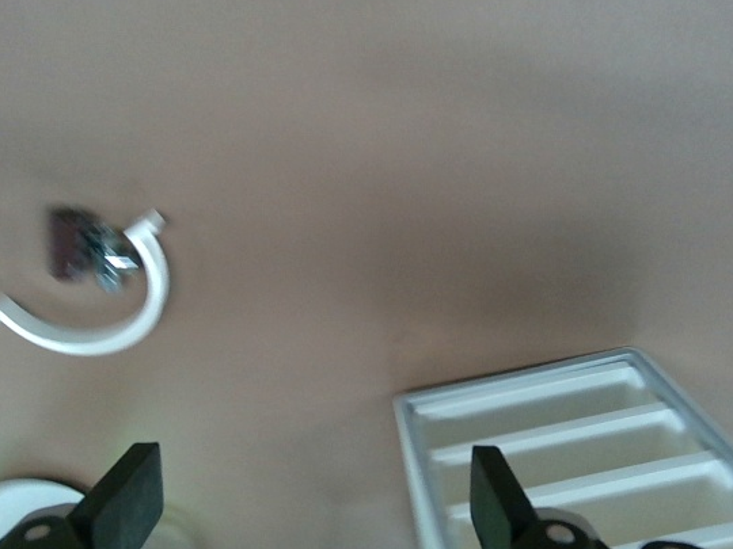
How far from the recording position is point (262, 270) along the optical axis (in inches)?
19.70

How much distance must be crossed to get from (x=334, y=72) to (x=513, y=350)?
355 mm

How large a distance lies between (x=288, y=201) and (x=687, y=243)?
1.341 feet

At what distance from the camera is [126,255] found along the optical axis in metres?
0.459

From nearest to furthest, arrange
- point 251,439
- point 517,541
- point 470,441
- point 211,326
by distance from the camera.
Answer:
point 517,541 < point 211,326 < point 470,441 < point 251,439

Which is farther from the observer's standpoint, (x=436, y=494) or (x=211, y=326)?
(x=211, y=326)

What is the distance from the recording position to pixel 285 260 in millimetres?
498

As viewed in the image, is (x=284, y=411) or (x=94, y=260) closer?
(x=94, y=260)

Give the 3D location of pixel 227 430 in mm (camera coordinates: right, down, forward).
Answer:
(-160, 179, 598)

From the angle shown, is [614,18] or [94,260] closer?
[614,18]

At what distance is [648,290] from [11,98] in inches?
24.57

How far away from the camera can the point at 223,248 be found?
19.04 inches

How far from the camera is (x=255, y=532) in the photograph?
0.695 metres

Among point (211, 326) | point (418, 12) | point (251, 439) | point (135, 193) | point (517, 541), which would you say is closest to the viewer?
point (517, 541)

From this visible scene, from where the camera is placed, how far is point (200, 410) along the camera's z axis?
0.578m

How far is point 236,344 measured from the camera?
54.1 cm

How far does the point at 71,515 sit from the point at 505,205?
0.448m

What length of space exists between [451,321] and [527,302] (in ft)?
0.271

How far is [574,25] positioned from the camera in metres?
0.426

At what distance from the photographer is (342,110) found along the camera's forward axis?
436mm

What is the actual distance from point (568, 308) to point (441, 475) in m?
0.221

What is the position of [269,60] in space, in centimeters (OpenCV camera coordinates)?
(-7.6, -16.8, 40.9)

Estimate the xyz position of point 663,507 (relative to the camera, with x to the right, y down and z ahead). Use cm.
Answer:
(27.7, 21.8, 49.7)
